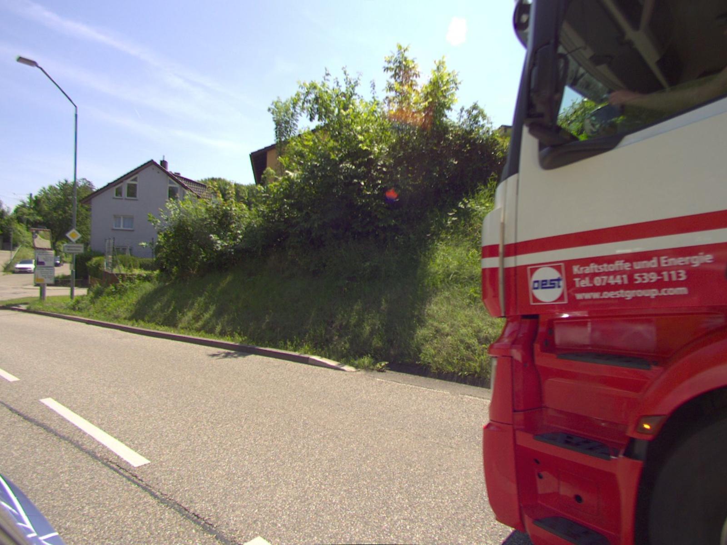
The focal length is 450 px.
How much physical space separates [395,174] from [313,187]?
217cm

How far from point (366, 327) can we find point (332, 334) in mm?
767

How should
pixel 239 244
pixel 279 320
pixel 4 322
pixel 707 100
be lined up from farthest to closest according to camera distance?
1. pixel 4 322
2. pixel 239 244
3. pixel 279 320
4. pixel 707 100

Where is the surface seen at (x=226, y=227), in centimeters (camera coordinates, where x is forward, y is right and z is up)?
(1468, -441, 141)

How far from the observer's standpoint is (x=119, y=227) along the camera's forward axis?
42238mm

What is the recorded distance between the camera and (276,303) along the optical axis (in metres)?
10.9

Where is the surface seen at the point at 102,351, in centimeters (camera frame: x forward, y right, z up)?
(866, -492, -146)

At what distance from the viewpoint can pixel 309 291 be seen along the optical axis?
10.7 m

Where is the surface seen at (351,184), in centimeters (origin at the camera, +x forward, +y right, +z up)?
(1076, -27, 203)

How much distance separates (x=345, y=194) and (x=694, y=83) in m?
10.9

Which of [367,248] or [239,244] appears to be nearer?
[367,248]

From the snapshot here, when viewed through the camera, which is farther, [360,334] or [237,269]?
[237,269]

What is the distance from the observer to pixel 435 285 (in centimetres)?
871

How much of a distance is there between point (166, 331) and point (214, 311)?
159 centimetres

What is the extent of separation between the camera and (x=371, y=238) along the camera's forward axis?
1106cm

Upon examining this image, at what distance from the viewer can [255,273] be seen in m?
13.0

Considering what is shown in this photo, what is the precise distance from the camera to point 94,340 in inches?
405

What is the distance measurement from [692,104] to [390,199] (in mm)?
9315

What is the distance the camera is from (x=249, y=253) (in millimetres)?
13829

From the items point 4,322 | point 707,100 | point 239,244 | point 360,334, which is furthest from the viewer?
point 4,322

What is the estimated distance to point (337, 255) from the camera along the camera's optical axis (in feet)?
36.5

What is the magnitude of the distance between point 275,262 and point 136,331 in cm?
387

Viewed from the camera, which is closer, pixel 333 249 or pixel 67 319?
pixel 333 249
